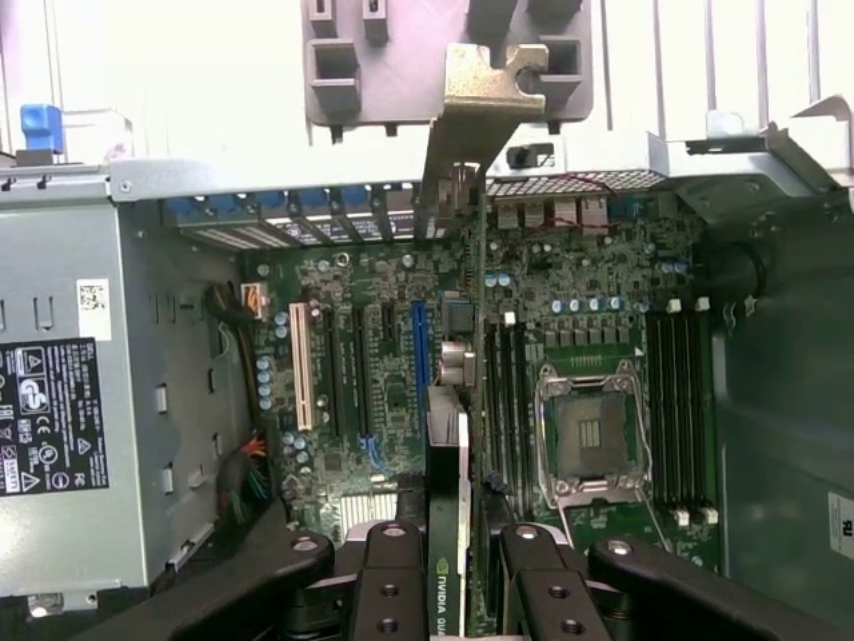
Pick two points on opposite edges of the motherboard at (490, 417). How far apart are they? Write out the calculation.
Actual size ≈ 31.1 cm
Opposite edges: (267, 446), (709, 390)
Apparent size = √((709 - 267)² + (446 - 390)²) = 446 px
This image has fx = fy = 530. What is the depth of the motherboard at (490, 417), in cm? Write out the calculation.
Distance from the camera = focal length · actual size / apparent size = 530 · 31.1 / 446 = 37.0 cm
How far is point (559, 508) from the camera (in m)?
0.366
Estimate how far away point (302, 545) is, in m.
0.100
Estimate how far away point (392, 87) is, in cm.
37.9
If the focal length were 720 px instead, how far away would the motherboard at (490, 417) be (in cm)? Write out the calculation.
Distance from the camera = focal length · actual size / apparent size = 720 · 31.1 / 446 = 50.2 cm
